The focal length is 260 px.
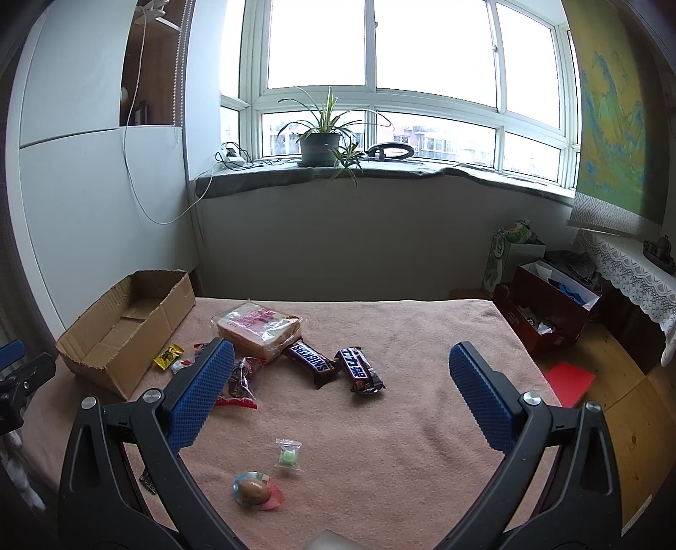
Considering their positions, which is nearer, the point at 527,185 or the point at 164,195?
the point at 164,195

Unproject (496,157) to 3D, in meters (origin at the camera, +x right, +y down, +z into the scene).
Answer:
(1.068, -0.746, 1.427)

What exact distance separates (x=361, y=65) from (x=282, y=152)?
29.17 inches

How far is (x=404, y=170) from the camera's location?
76.4cm

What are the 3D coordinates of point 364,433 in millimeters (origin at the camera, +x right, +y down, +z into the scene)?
(26, 173, 233)

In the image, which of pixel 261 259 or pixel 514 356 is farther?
pixel 261 259

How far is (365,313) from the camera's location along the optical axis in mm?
430

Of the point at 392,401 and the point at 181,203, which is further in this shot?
the point at 181,203

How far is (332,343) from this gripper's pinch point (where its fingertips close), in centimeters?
24.7

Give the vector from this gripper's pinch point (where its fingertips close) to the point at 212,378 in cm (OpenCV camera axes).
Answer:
(-5.1, 0.7, -4.3)

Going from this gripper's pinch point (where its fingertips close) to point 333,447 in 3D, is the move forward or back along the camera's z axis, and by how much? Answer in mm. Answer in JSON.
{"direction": "forward", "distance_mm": 87}

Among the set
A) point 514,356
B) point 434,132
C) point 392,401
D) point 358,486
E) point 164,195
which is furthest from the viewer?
point 434,132

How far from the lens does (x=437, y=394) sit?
0.271m

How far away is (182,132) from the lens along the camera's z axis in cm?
69.1

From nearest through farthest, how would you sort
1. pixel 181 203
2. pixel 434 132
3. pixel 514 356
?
1. pixel 514 356
2. pixel 181 203
3. pixel 434 132

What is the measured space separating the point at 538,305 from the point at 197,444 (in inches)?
35.37

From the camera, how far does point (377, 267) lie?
0.907 metres

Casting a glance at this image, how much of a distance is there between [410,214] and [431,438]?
28.20 inches

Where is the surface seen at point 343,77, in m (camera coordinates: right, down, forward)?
(0.021, -1.137, 1.260)

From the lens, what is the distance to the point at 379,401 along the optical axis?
0.895ft

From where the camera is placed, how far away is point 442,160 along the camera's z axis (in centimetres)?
147.8

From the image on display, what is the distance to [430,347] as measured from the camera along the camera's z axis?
0.348 meters

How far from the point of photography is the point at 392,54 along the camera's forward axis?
3.881 feet

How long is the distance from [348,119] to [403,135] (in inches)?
13.66

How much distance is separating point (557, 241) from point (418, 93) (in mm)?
1155

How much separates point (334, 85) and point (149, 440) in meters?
1.664

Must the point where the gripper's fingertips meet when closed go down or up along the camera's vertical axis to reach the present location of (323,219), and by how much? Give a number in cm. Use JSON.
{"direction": "up", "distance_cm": 19.1}
